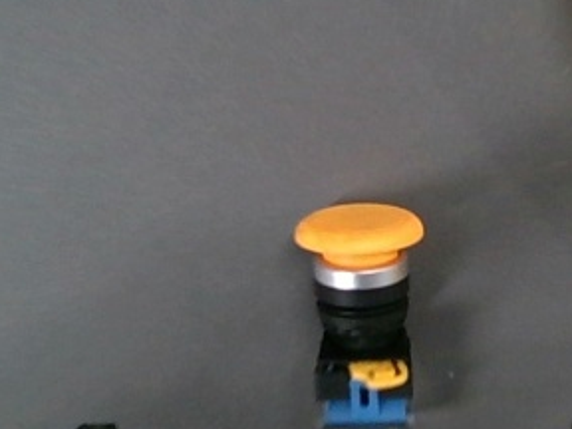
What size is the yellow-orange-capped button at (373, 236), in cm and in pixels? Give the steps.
Actual size ≈ 3.8 cm
Opposite edges: (294, 236), (422, 236)
Size in pixels = 422 − 294 = 128 px
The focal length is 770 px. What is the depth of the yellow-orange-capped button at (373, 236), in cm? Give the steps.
Distance from the camera = focal length × actual size / size in pixels = 770 × 3.8 / 128 = 22.9 cm
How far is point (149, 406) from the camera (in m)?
0.266
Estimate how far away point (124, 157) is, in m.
0.247
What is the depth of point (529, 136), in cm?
24.5
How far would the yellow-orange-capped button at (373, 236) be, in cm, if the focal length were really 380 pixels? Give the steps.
Distance from the camera = focal length × actual size / size in pixels = 380 × 3.8 / 128 = 11.3 cm
